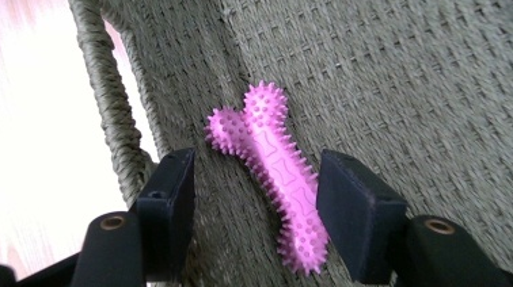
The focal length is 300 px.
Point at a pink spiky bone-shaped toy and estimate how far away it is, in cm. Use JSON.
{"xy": [276, 169], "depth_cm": 17.6}
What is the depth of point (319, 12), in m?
0.215
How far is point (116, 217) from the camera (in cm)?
6.9
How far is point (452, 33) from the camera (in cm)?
19.6
